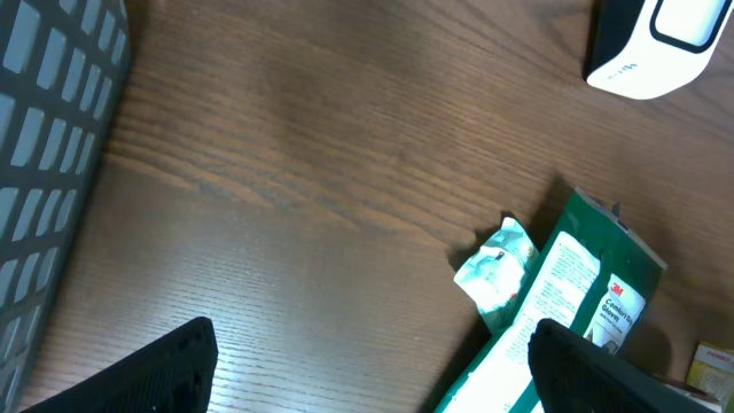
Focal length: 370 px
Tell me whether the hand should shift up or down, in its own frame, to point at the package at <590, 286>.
Move down.

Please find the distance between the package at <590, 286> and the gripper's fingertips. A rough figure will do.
Estimated at 31 centimetres.

